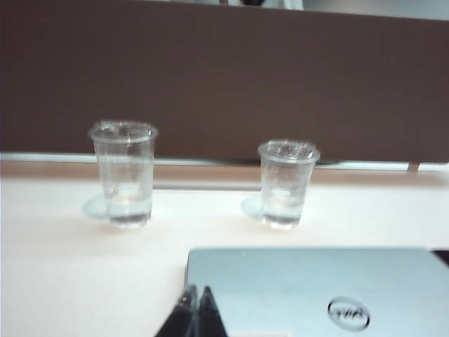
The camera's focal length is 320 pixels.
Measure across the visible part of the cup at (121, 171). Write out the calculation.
Actual size: about 16.2 cm
Edges: (119, 227), (123, 121)
Apparent size = sqrt((123 - 119)^2 + (227 - 121)^2) = 106 px
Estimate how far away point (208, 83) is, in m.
0.671
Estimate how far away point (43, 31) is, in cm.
61.2
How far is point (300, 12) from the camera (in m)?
0.625
